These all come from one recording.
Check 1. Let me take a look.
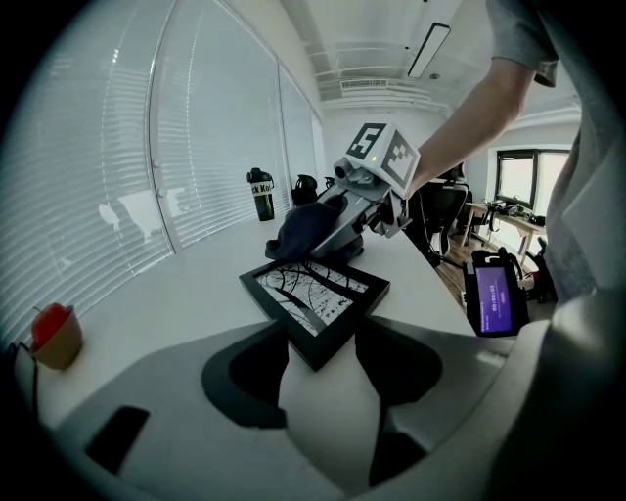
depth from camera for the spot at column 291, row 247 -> 6.7 inches
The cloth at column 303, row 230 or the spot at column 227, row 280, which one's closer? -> the cloth at column 303, row 230
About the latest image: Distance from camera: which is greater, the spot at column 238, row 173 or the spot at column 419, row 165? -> the spot at column 238, row 173
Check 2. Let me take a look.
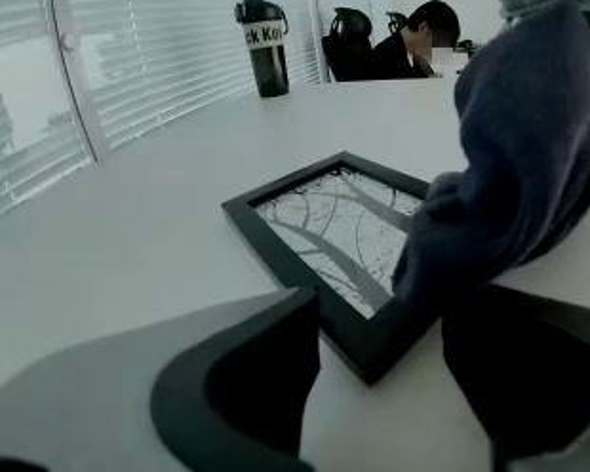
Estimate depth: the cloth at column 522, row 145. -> 1.9 inches
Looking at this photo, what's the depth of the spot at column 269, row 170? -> 10.9 inches
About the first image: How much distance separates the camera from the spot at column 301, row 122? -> 56.8 inches
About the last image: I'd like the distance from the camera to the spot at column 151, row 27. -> 19.7 inches
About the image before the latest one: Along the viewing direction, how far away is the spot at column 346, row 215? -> 6.9 inches
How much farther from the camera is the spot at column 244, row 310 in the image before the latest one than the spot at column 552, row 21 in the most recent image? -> 4.2 inches
